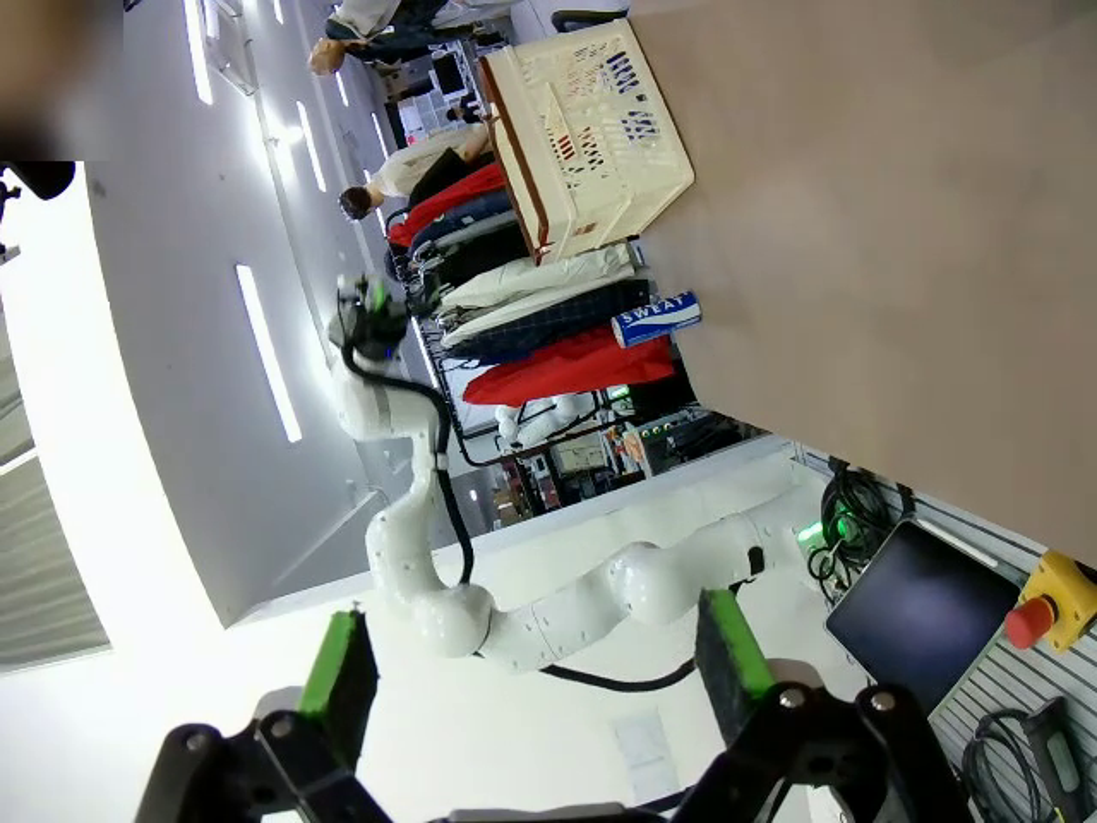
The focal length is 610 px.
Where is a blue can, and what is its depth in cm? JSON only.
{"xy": [676, 312], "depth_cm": 91.5}
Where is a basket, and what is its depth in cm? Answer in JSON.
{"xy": [588, 146], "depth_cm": 70.6}
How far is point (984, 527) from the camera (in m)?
0.553
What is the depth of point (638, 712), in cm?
194.1
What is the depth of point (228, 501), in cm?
248.8
